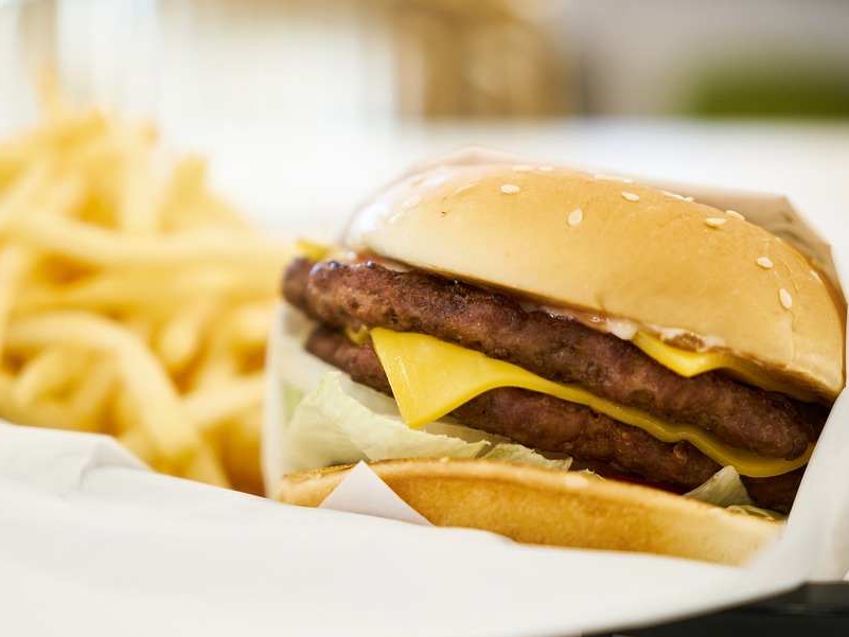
Q: What's the end-to-end length of the top bun located at (618, 261)?
A: 9.0 centimeters
Q: How big is the bottom bun located at (555, 506) along its longest side?
A: 8.6 centimeters
Q: How long do you think the cheeseburger located at (563, 363) is?
A: 10.6 centimeters
Q: Seen from the camera, which is farther off, the french fry located at (133, 378) or the cheeseburger located at (563, 363)?
A: The french fry
